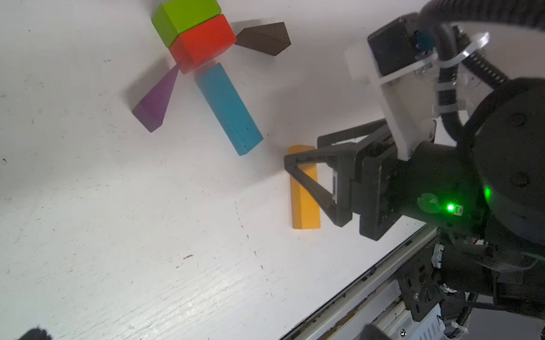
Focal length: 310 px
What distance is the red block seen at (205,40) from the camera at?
29.4cm.
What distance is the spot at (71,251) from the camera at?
22.2cm.
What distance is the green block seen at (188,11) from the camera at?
28.6cm.
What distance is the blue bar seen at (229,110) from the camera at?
31.9cm.
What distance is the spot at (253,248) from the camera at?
33.2cm.
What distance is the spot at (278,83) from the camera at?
38.6cm.
